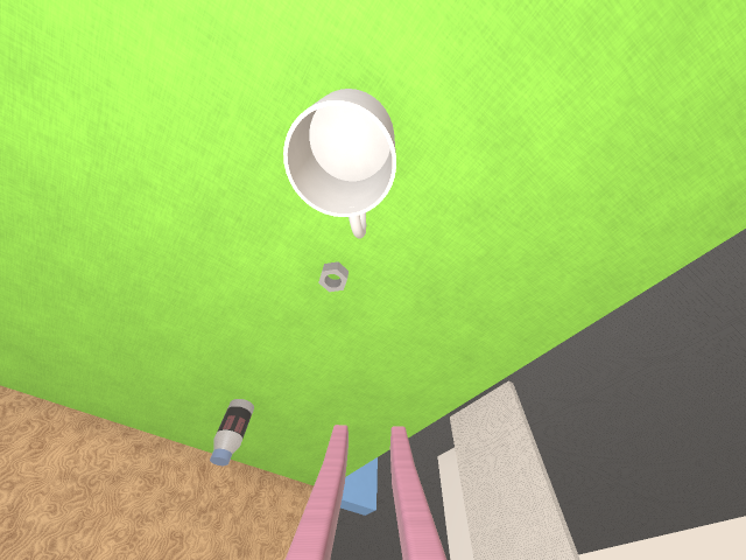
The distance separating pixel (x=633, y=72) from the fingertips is 0.354 m.
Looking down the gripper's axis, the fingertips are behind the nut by 0.268 m.
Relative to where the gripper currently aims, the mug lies 0.031 m to the left and 0.113 m up.
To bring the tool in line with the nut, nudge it left.
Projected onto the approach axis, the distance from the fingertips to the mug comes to 0.232 m.
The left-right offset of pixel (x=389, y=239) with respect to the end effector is 0.019 m to the right.
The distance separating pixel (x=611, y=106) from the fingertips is 0.342 m.
